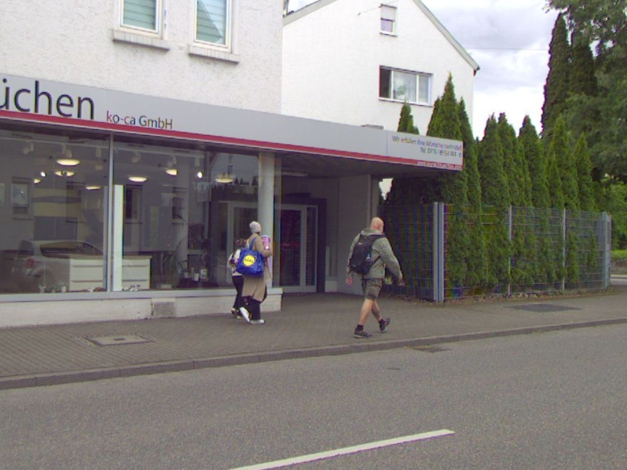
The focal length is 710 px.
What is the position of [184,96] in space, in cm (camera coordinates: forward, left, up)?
(1148, 212, 217)

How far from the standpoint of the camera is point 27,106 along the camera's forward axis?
963cm

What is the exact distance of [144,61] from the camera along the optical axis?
38.0 feet

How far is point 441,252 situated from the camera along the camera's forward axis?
54.7ft

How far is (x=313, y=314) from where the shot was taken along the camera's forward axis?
41.2 feet

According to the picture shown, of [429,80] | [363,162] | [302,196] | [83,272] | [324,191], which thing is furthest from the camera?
[429,80]

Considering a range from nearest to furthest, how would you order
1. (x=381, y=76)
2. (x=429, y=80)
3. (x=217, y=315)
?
1. (x=217, y=315)
2. (x=429, y=80)
3. (x=381, y=76)

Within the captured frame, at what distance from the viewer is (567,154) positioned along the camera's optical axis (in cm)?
2074

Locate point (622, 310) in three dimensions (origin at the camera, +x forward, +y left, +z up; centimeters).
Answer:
(1557, -602, -144)

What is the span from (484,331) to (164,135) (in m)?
6.14

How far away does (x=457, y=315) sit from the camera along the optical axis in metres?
13.6

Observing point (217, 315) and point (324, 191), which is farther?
point (324, 191)

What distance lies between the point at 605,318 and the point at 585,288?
5900mm

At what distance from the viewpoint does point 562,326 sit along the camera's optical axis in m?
13.3

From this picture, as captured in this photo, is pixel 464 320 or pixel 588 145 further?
pixel 588 145

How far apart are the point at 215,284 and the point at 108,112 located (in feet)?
11.6

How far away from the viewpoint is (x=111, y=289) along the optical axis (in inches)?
437

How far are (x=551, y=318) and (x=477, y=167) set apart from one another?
5080 millimetres

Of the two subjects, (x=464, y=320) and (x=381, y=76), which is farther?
(x=381, y=76)

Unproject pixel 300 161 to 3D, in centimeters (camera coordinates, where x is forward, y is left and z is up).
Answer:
(1598, 34, 157)

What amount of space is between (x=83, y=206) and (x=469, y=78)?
22860 millimetres

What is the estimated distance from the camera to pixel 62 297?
34.6 feet

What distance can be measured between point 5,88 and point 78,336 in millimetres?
3499
